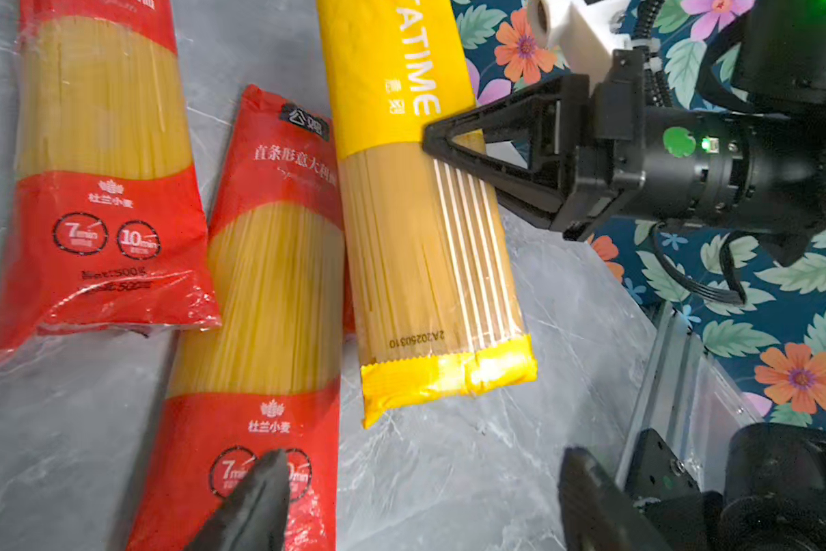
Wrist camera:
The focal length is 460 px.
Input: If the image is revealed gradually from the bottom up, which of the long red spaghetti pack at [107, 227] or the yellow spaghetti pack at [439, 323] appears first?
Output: the yellow spaghetti pack
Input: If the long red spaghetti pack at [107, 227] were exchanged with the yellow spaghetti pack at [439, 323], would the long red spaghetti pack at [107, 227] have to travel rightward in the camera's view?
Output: yes
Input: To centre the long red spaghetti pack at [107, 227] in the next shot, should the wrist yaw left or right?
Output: left
